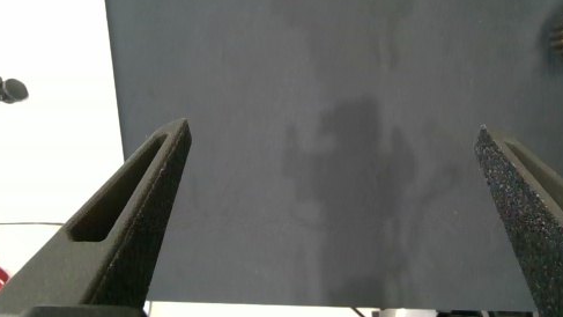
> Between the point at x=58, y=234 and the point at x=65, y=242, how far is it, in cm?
0.3
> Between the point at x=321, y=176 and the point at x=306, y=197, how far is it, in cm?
2.8
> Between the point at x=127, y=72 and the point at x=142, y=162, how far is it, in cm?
35.1
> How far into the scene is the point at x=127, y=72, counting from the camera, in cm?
41.4
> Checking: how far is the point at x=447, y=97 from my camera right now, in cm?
35.4
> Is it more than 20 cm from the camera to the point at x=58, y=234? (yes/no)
no
